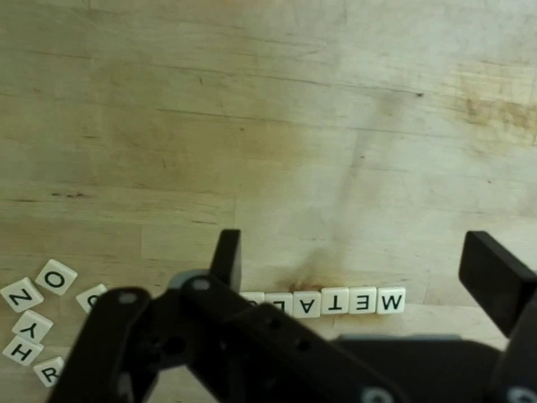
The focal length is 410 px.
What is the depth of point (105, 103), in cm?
22.3
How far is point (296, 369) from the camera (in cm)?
7.8
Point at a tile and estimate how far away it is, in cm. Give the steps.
Position in the image: (21, 295)
Edge pixels: (7, 302), (36, 288)
Apparent span = sqrt((36 - 7)^2 + (302 - 288)^2) = 32 px
True span ≈ 2.1 cm
Depth = focal length * true span / apparent span = 410 * 2.1 / 32 = 26.9 cm
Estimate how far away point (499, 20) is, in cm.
22.4
